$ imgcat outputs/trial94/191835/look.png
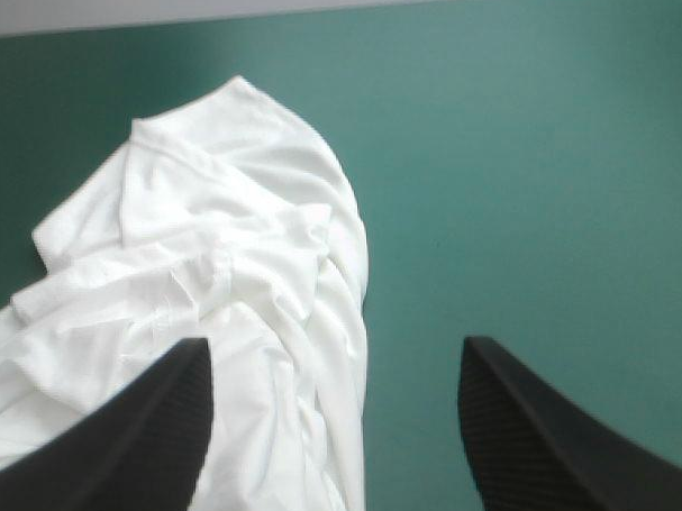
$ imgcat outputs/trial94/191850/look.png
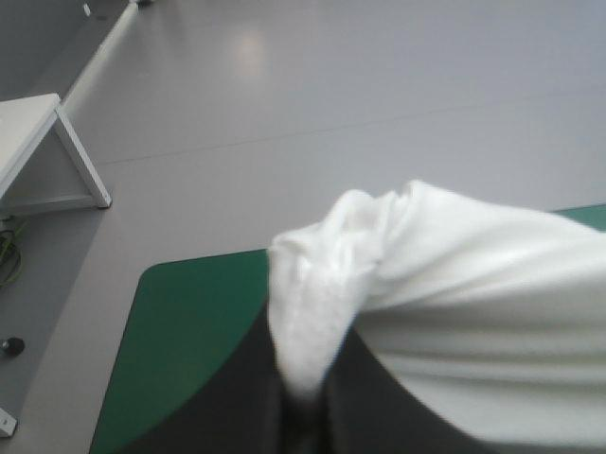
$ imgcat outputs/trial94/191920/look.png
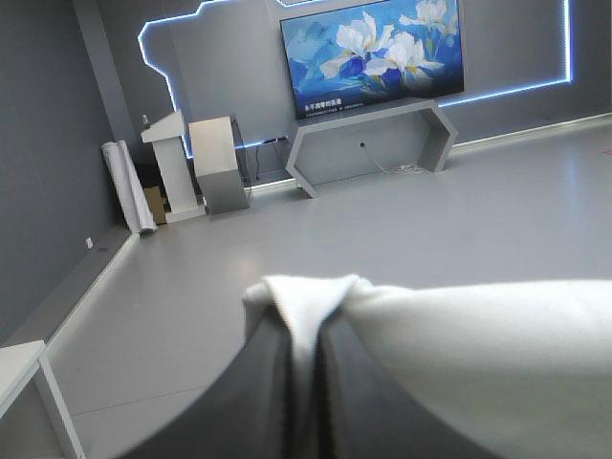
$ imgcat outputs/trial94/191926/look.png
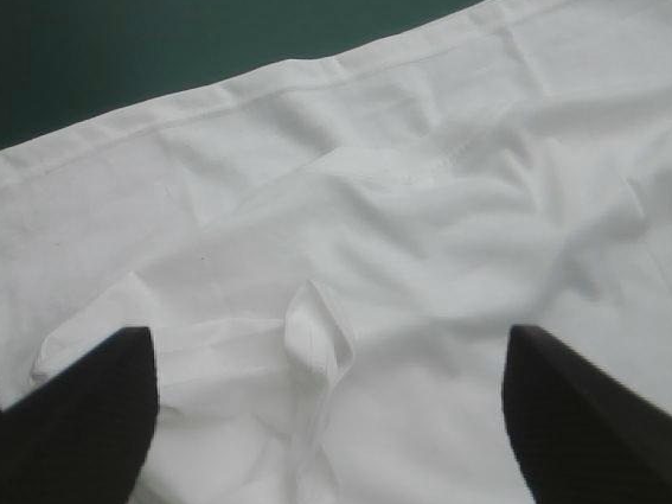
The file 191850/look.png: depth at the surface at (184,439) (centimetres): 6.1
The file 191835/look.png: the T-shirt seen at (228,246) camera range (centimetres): 38.0
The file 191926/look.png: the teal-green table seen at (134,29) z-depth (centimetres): 37.5
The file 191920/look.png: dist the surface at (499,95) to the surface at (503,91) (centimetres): 2.9
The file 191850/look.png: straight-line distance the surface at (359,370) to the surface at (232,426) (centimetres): 2.6
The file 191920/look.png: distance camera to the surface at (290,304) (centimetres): 10.9
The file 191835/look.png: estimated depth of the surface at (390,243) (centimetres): 39.4
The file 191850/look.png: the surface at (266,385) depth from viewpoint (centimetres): 7.6
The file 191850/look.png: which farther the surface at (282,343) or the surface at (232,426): surface at (282,343)
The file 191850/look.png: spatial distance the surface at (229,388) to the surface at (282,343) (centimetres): 1.7
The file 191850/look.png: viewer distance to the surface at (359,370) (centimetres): 8.1
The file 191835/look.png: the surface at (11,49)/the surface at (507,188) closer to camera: surface at (507,188)
